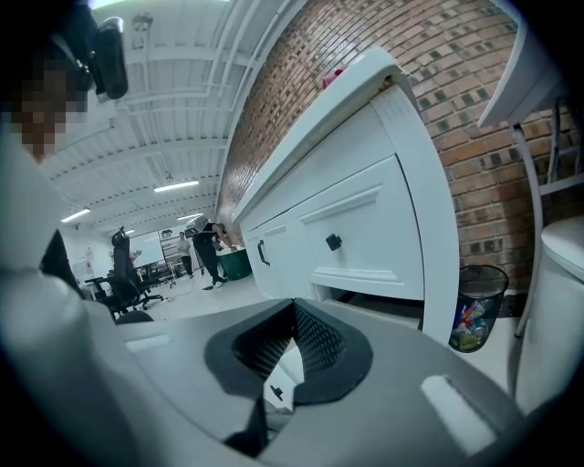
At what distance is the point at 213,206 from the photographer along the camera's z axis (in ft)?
16.42

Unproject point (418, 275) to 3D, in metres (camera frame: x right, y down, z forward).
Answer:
(0.184, 0.064, 0.159)

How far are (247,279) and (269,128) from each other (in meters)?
2.29

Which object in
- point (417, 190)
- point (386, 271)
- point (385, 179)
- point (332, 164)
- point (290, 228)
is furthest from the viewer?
point (290, 228)

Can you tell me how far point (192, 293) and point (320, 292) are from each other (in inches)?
113.93

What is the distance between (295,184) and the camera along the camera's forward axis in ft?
1.14

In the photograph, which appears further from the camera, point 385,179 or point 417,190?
point 385,179

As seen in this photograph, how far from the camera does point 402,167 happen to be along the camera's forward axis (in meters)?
0.15

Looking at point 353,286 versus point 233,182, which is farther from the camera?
point 233,182

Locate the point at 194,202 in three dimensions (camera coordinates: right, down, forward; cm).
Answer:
(-358.4, -103.7, 430.4)

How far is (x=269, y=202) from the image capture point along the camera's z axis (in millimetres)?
481

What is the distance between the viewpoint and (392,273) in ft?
0.64

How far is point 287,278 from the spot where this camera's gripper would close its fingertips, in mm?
420

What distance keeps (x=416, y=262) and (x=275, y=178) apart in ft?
1.23

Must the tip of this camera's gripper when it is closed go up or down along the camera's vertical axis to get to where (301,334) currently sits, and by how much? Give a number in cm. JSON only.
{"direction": "down", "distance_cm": 2.3}

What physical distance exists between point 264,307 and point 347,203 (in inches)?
8.43

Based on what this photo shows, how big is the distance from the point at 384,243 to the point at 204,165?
426.2 centimetres

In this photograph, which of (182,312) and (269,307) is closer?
(269,307)

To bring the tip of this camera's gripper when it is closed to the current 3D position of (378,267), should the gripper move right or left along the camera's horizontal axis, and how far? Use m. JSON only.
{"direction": "right", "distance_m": 0.155}

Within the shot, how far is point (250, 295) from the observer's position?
1696 millimetres

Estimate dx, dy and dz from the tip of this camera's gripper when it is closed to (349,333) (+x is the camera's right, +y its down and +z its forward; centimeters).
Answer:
(3.6, 0.0, -4.7)

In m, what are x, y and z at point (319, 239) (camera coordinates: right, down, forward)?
(0.061, 0.019, 0.323)

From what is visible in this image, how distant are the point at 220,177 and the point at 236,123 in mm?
2032

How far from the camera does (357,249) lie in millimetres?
247

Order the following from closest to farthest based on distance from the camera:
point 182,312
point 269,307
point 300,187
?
point 269,307 < point 300,187 < point 182,312

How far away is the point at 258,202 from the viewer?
55.8cm

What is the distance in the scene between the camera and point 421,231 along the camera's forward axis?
0.485 ft
